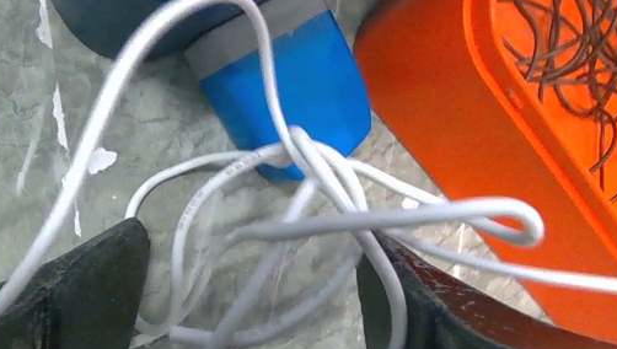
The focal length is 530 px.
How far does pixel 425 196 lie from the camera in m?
0.204

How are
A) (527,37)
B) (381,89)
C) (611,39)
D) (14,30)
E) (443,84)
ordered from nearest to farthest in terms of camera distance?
(14,30), (443,84), (381,89), (527,37), (611,39)

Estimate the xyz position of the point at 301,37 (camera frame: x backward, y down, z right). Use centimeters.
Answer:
(-15.5, -4.0, -0.2)

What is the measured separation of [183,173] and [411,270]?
8.0 centimetres

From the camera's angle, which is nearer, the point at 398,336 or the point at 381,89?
the point at 398,336

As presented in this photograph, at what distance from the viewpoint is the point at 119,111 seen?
14.8 cm

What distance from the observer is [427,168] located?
0.203m

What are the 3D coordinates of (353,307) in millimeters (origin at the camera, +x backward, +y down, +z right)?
(-187, 46, 15)

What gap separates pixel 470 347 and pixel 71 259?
78mm

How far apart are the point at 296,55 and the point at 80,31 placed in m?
0.060

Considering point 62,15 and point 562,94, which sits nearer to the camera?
point 62,15

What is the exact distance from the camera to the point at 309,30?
156mm

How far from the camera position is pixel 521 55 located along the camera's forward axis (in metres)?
0.229

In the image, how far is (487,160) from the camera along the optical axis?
17.7 cm

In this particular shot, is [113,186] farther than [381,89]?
No

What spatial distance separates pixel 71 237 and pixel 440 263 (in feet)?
0.439

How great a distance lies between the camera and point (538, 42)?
0.232 m

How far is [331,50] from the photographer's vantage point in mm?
160

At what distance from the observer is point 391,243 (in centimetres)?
12.5

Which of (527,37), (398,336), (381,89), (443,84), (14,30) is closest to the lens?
(398,336)

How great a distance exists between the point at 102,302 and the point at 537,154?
0.415 feet

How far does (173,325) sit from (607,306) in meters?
0.157

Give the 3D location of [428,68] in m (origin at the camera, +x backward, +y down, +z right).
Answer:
(-0.163, -0.032, 0.036)
